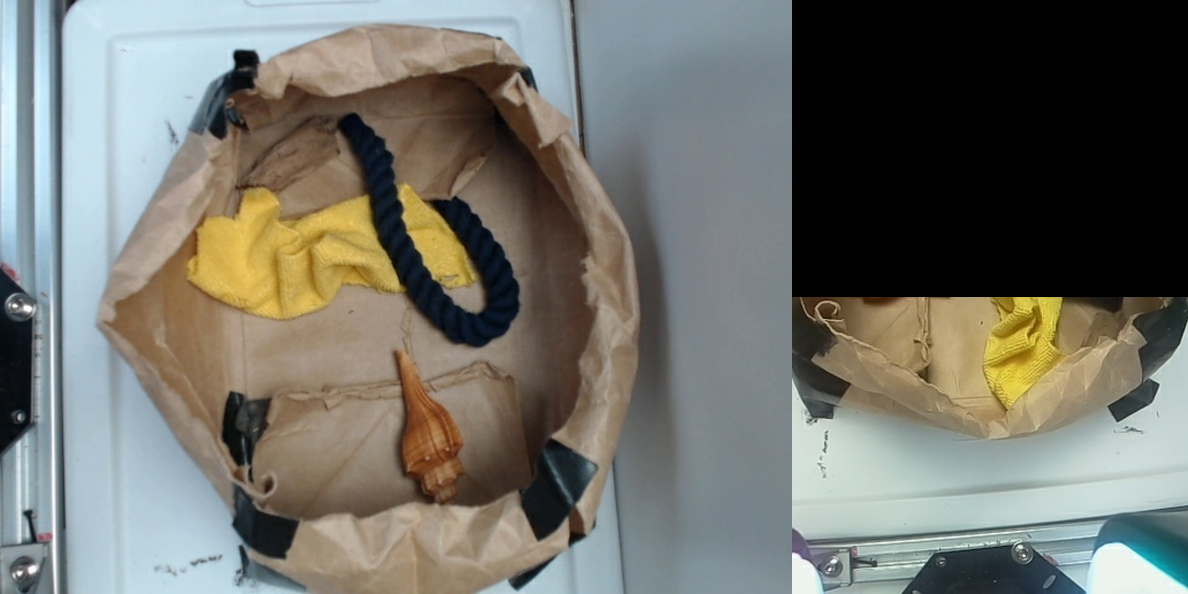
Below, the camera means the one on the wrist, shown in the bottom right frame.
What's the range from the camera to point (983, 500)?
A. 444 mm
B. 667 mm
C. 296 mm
C. 296 mm

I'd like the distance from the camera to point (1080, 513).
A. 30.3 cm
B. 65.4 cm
A. 30.3 cm

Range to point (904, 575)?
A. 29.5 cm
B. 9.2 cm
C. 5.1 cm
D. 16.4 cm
A. 29.5 cm

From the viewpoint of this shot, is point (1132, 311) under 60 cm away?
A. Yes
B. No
A. Yes

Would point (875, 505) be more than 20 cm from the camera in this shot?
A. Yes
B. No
A. Yes

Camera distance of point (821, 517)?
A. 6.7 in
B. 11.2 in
B. 11.2 in

